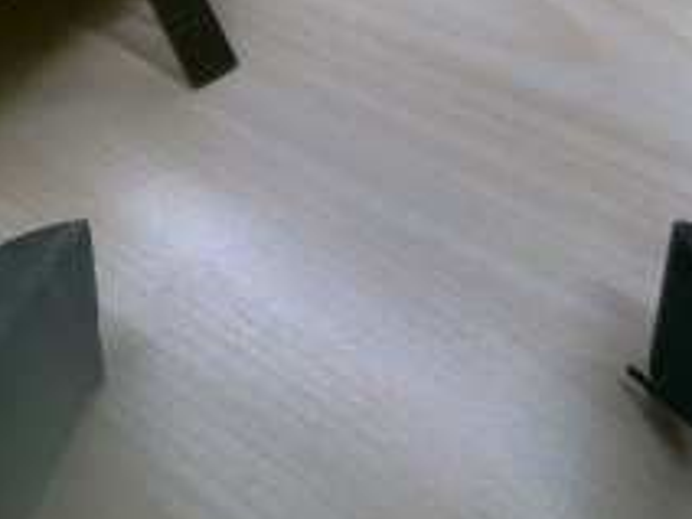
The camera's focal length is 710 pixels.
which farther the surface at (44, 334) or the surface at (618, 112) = the surface at (618, 112)
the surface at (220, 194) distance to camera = 4.8 inches
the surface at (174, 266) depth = 4.5 inches
